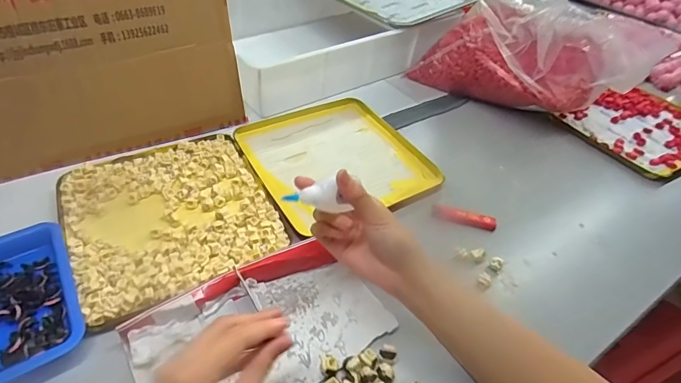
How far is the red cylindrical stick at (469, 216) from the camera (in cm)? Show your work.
Opposite edges: (433, 210), (497, 225)
Actual size ≈ 8.6 cm
Size in the image = √((497 − 433)² + (225 − 210)²) = 66 px
Focal length ≈ 400 px
Distance = focal length × actual size ÷ size in the image = 400 × 8.6 ÷ 66 = 52.1 cm
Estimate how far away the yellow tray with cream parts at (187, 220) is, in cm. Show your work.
Opposite edges: (71, 267), (259, 181)
Actual size ≈ 25.8 cm
Size in the image = √((259 − 71)² + (267 − 181)²) = 207 px
Distance = focal length × actual size ÷ size in the image = 400 × 25.8 ÷ 207 = 49.9 cm
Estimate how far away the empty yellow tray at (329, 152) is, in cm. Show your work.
Opposite edges: (234, 131), (443, 180)
Actual size ≈ 32.6 cm
Size in the image = √((443 − 234)² + (180 − 131)²) = 215 px
Distance = focal length × actual size ÷ size in the image = 400 × 32.6 ÷ 215 = 60.7 cm
